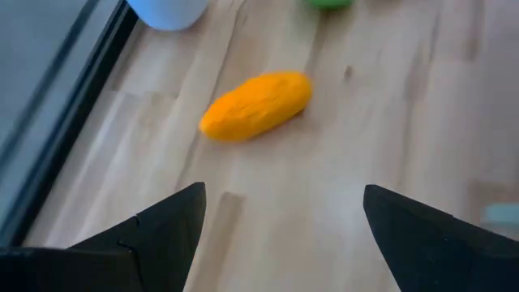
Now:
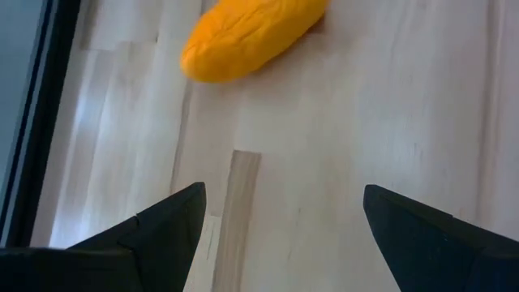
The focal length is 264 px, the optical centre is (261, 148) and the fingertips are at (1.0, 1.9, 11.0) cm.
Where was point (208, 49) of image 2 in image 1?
[223, 118]
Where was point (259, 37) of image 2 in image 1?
[260, 117]
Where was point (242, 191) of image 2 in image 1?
[226, 225]
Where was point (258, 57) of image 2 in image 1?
[255, 129]
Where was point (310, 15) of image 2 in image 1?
[294, 109]
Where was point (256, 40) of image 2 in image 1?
[257, 119]
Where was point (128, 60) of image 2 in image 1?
[150, 107]
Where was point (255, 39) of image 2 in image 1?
[257, 118]
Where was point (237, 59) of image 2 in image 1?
[241, 128]
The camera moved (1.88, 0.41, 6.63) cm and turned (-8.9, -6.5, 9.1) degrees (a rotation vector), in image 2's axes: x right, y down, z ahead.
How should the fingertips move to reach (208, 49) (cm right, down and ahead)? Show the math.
Same point in image 1: (223, 118)
Lens distortion: small
Without the rotation = (223, 118) rotated by (8.9, 6.5, -9.1) degrees = (245, 80)
Disparity in x = 245 - 208 = 37 px
Pixels from centre = 245 - 261 = -16 px
Depth = (focal length * move right - pixels from centre * move ahead) / disparity = (264 * 1.88 - (-16) * 6.63) / 37 = (496.32 - (-106.08)) / 37 = 602.4 / 37 = 16.3 cm
Right of the camera ≈ -3.4 cm
Down from the camera ≈ -6.2 cm
From the fingertips = (right, down, depth) - fingertips = (-3.4, -6.2, 16.3) - (1.0, 1.9, 11.0) = (-4.4, -8.1, 5.3) cm
Would the fingertips close on that exact spot? no
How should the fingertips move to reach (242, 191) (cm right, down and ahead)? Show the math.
Same point in image 1: (226, 225)
Lens distortion: small
Without the rotation = (226, 225) rotated by (8.9, 6.5, -9.1) degrees = (266, 184)
Disparity in x = 266 - 242 = 24 px
Pixels from centre = 266 - 261 = 5 px
Depth = (focal length * move right - pixels from centre * move ahead) / disparity = (264 * 1.88 - 5 * 6.63) / 24 = (496.32 - 33.15) / 24 = 463.17 / 24 = 19.3 cm
Right of the camera = (x - centre x) * depth / focal length = (242 - 261) * 19.3 / 264 = -1.4 cm
Down from the camera = (y - centre y) * depth / focal length = (191 - 148) * 19.3 / 264 = 3.1 cm
From the fingertips = (right, down, depth) - fingertips = (-1.4, 3.1, 19.3) - (1.0, 1.9, 11.0) = (-2.4, 1.2, 8.3) cm
Would the fingertips close on that exact spot? no
